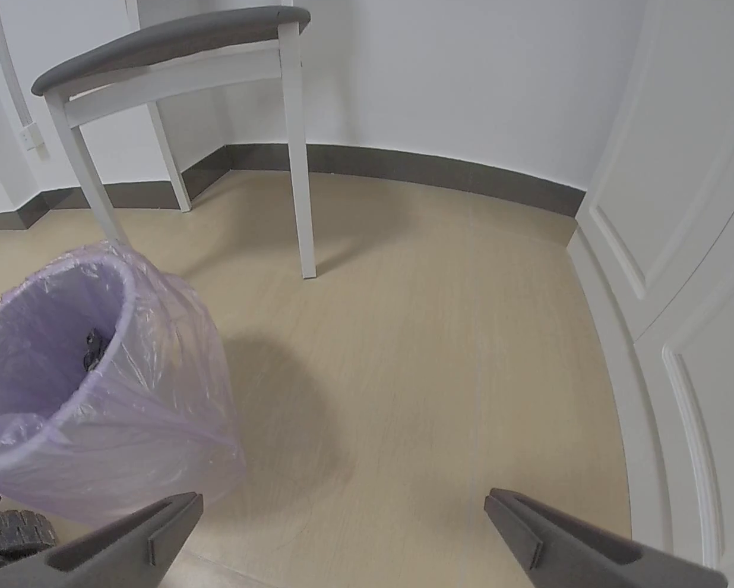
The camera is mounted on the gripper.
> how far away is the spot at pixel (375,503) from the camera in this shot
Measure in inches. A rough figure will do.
The spot at pixel (375,503) sits about 12 in away.
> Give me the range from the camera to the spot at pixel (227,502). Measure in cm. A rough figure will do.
The spot at pixel (227,502) sits about 30 cm away.
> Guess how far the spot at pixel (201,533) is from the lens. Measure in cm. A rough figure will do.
Its depth is about 26 cm.
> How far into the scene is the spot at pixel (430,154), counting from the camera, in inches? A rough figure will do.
Somewhere near 34 in.
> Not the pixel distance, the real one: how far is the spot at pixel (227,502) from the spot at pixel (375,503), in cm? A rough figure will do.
Just about 18 cm.
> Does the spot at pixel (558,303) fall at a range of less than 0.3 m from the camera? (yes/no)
No
